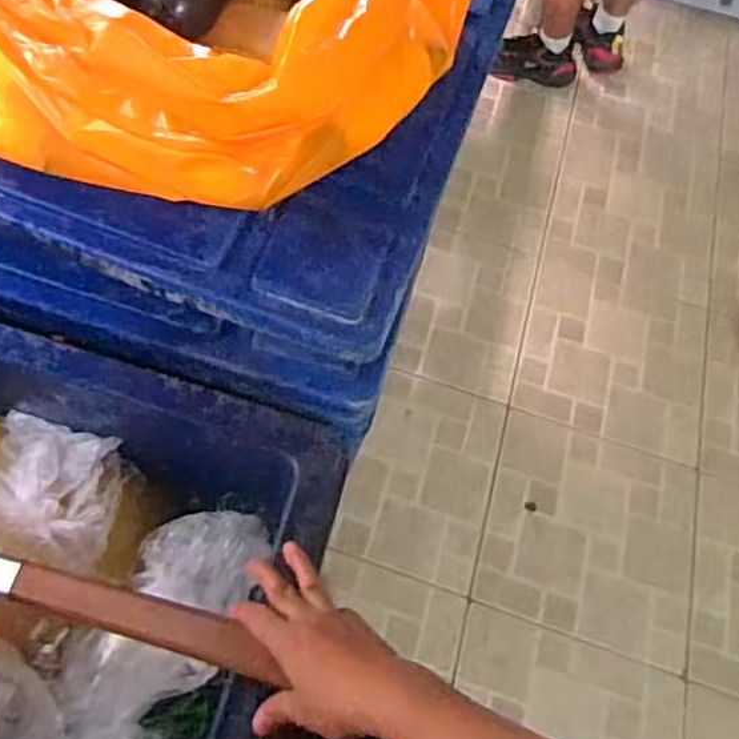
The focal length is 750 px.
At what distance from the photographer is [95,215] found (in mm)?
685

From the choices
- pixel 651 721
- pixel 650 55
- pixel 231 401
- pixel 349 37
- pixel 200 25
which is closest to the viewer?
pixel 349 37

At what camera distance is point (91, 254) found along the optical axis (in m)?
0.69

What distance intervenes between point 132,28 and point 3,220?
30.9 cm

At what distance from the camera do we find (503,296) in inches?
67.15

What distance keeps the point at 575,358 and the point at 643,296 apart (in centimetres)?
23.9

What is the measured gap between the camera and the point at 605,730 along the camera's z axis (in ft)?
4.55

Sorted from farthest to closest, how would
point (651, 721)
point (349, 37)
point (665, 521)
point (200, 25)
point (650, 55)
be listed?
point (650, 55) > point (665, 521) > point (651, 721) > point (200, 25) > point (349, 37)

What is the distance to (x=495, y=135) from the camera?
186.9 centimetres

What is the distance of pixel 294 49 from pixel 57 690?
0.62 meters

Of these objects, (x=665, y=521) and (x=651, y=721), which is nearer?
(x=651, y=721)

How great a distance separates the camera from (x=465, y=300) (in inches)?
66.41

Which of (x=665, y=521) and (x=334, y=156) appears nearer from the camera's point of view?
(x=334, y=156)

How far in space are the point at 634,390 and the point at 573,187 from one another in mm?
526

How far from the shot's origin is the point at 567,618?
145.0 centimetres

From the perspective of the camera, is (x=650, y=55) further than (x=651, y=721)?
Yes

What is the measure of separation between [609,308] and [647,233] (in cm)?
23.7

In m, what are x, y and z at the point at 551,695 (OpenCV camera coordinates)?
(0.302, 0.539, 1.393)

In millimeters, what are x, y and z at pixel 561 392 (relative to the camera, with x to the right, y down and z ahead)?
(391, 33, 1621)

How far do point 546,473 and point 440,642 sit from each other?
1.284 feet

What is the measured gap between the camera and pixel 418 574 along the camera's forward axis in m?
1.43

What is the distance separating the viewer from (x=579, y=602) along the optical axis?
1.46 m

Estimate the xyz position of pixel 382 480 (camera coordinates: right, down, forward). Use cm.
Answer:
(1.9, 20.1, 149.8)
